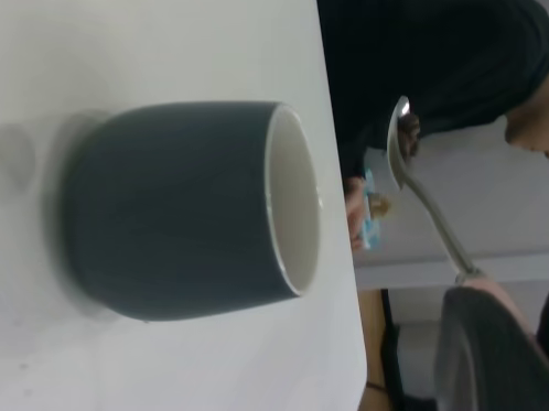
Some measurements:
### Quick check: width of the cup?
11.0 centimeters

